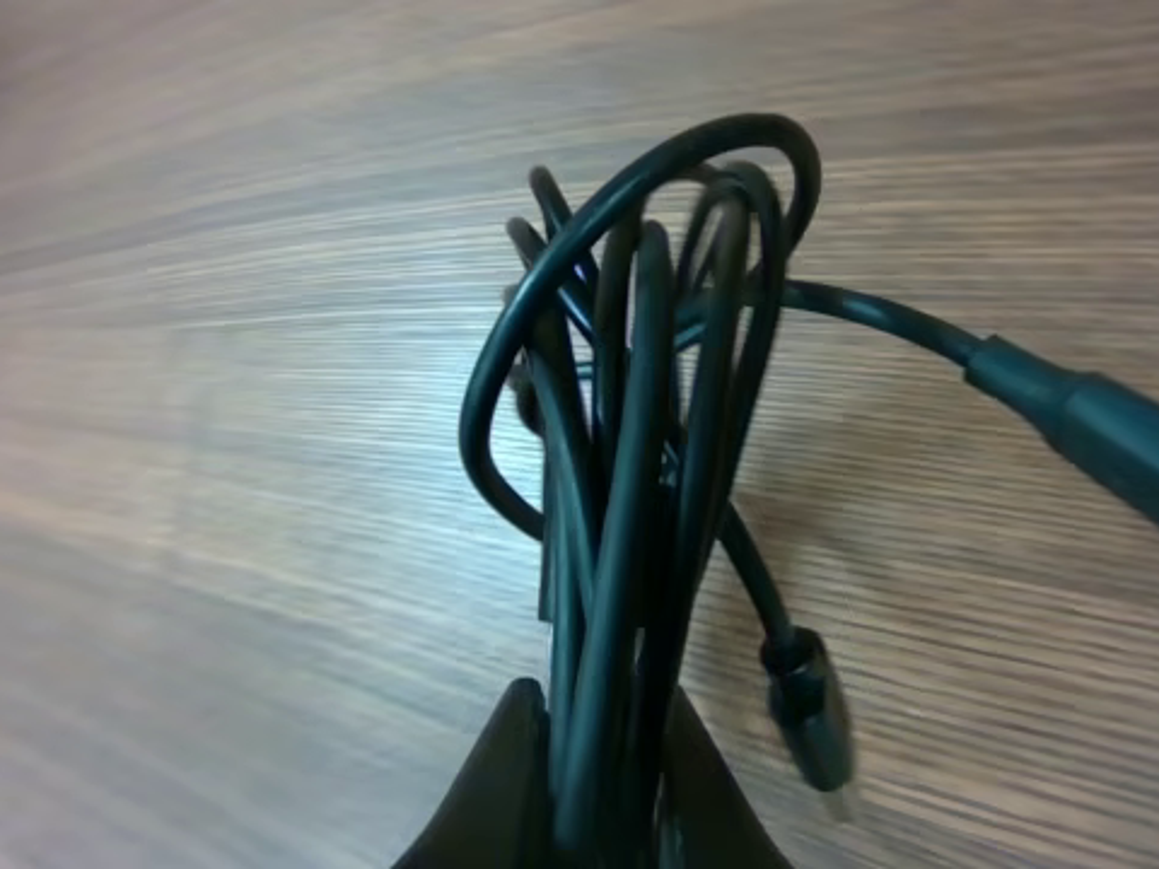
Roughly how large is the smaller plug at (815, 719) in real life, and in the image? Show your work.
Actual span ≈ 3.3 cm
Edges: (780, 638), (843, 784)
Span in the image = √((843 - 780)² + (784 - 638)²) = 159 px
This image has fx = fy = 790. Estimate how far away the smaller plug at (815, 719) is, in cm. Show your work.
Depth = focal length × actual span / span in the image = 790 × 3.3 / 159 = 16.4 cm
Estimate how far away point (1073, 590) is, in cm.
15.7
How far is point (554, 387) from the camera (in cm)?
9.1
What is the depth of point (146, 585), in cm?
30.7
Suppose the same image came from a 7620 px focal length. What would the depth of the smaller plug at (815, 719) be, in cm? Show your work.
Depth = focal length × actual span / span in the image = 7620 × 3.3 / 159 = 158.2 cm
